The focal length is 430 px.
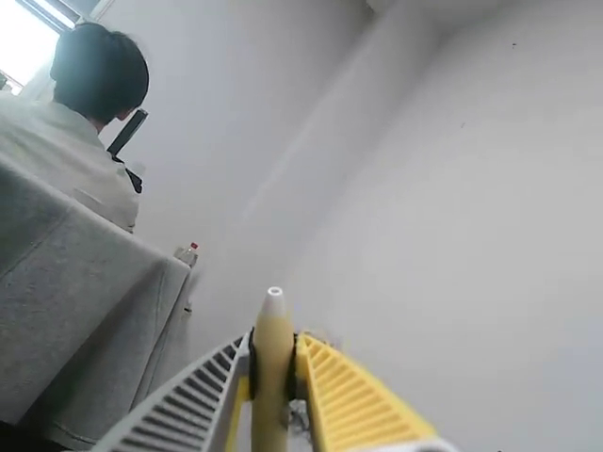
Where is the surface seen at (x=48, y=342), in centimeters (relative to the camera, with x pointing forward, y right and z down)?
(66.9, -37.8, 18.8)

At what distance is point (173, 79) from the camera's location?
1.933 metres

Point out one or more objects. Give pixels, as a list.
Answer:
- pen (271, 325)

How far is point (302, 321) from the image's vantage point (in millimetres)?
1403

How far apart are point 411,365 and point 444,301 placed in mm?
165

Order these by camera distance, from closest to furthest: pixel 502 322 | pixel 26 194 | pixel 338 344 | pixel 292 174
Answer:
1. pixel 26 194
2. pixel 502 322
3. pixel 338 344
4. pixel 292 174

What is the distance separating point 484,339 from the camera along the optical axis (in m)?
0.869

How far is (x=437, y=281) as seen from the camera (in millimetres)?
1053

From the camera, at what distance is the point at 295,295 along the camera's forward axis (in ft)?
5.043

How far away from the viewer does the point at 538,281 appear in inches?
33.27

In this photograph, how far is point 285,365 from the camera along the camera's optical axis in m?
0.121

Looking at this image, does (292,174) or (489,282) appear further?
(292,174)

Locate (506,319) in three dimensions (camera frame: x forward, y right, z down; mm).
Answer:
(855, 427, 196)

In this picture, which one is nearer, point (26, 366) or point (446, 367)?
point (26, 366)

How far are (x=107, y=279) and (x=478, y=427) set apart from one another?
0.708 meters

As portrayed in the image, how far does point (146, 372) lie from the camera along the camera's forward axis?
2.603 ft

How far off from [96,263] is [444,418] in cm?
71.1

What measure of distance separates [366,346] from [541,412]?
45.2 cm
